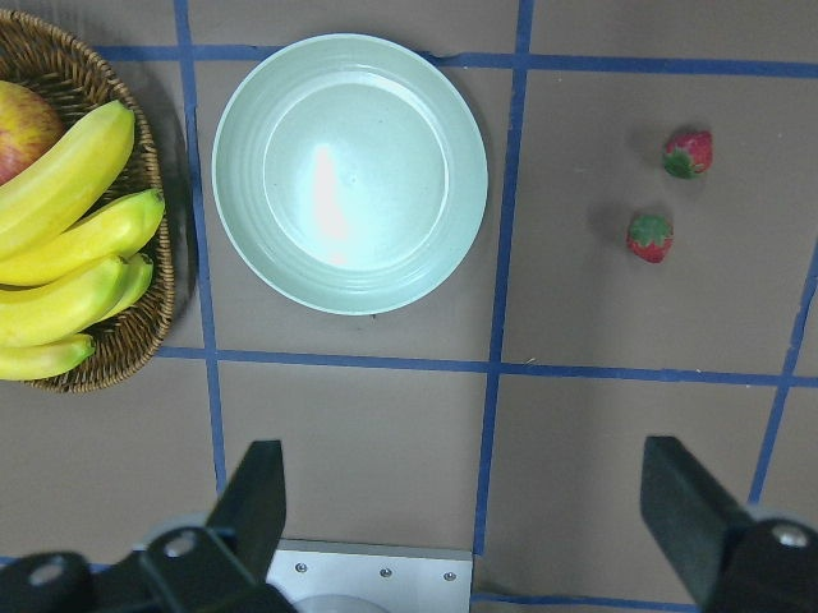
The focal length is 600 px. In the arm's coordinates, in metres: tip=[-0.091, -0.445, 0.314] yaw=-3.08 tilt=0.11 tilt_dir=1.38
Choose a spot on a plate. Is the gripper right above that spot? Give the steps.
Plate: pixel (350, 175)
Going straight down, the gripper lands at: (454, 232)
Offset right in the image ≈ -0.077 m
Offset up in the image ≈ 0.041 m
Image right, in the arm's axes = (cos(yaw), sin(yaw)) = (cos(-3.08), sin(-3.08)) = (-0.998, -0.062)
Image up, in the arm's axes = (-sin(yaw), cos(yaw)) = (0.062, -0.998)
Move = offset right × image right + offset up × image up = -0.077 × (-0.998, -0.062) + 0.041 × (0.062, -0.998) = (0.079, -0.036) m
Target = tip + move = (-0.091, -0.445) + (0.079, -0.036) = (-0.012, -0.481) m
Distance to move = √(0.079² + (-0.036)²) = 0.087 m
Lined up (within 0.02 m)? 0.087 ≥ 0.02, so no
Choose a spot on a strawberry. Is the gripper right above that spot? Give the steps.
Strawberry: pixel (688, 152)
Going straight down, the gripper lands at: (454, 232)
Offset right in the image ≈ 0.158 m
Offset up in the image ≈ 0.055 m
Image right, in the arm's axes = (cos(yaw), sin(yaw)) = (cos(-3.08), sin(-3.08)) = (-0.998, -0.062)
Image up, in the arm's axes = (-sin(yaw), cos(yaw)) = (0.062, -0.998)
Move = offset right × image right + offset up × image up = 0.158 × (-0.998, -0.062) + 0.055 × (0.062, -0.998) = (-0.154, -0.065) m
Target = tip + move = (-0.091, -0.445) + (-0.154, -0.065) = (-0.245, -0.510) m
Distance to move = √((-0.154)² + (-0.065)²) = 0.167 m
Lined up (within 0.02 m)? 0.167 ≥ 0.02, so no
